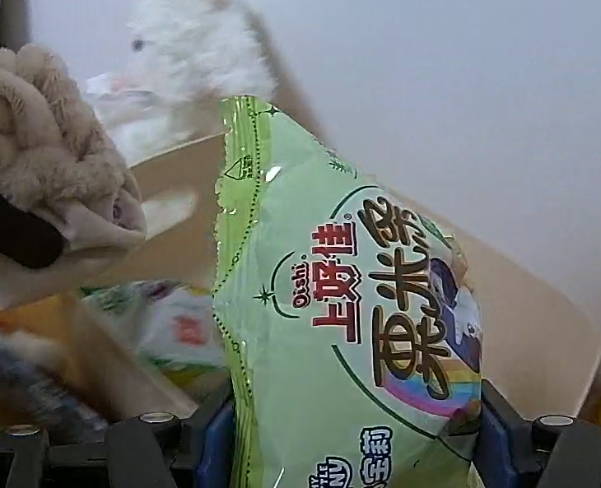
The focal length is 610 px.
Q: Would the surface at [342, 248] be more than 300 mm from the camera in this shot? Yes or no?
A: no
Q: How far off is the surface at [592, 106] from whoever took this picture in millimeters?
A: Its depth is about 347 mm.
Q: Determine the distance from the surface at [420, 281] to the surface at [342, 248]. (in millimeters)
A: 18 mm
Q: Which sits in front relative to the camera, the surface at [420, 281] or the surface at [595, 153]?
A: That would be the surface at [420, 281].
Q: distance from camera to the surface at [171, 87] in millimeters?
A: Roughly 417 mm from the viewpoint.
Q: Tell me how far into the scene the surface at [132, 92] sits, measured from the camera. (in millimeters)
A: Looks like 411 mm.
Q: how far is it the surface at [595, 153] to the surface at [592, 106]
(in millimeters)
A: About 32 mm apart.
